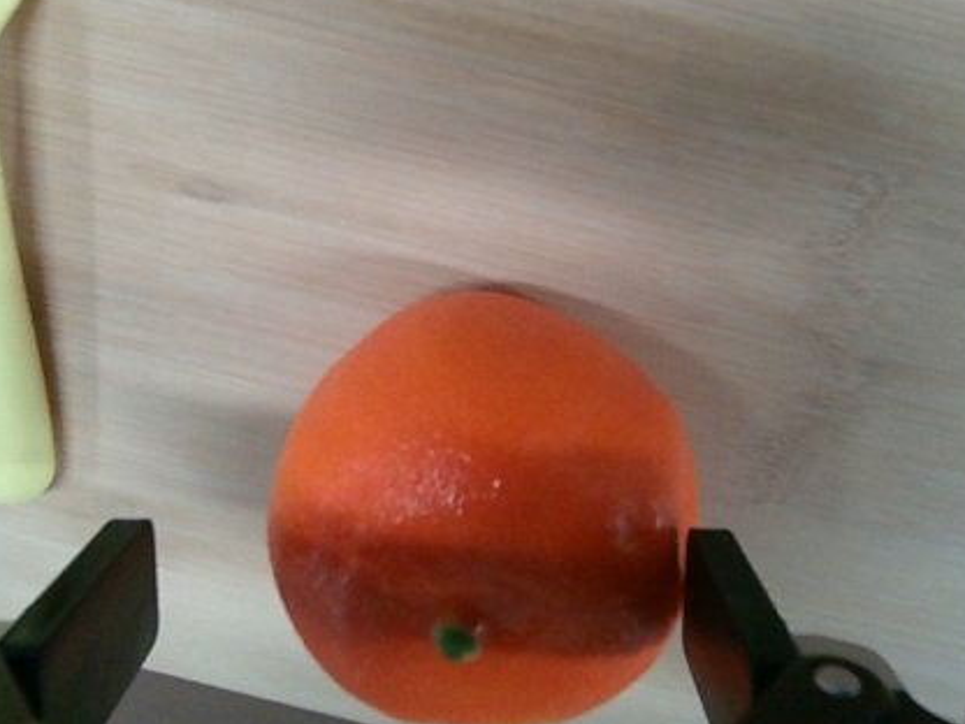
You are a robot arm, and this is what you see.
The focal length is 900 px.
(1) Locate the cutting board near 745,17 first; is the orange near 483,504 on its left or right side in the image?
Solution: Left
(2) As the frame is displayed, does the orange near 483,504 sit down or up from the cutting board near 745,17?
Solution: Down
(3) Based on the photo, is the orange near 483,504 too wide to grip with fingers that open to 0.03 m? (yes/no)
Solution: Yes
